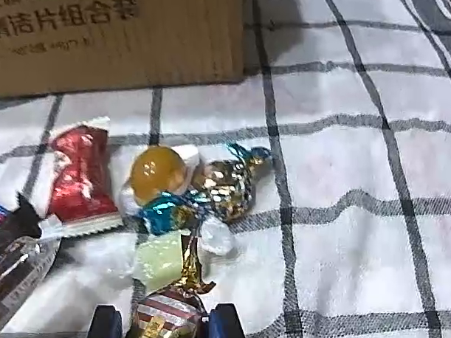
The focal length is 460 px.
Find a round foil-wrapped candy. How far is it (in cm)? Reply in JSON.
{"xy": [224, 184], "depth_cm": 18.3}
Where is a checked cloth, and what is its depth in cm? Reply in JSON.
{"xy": [421, 265], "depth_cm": 15.6}
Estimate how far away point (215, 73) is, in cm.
23.9
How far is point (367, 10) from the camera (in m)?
0.282
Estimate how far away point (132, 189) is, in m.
0.201
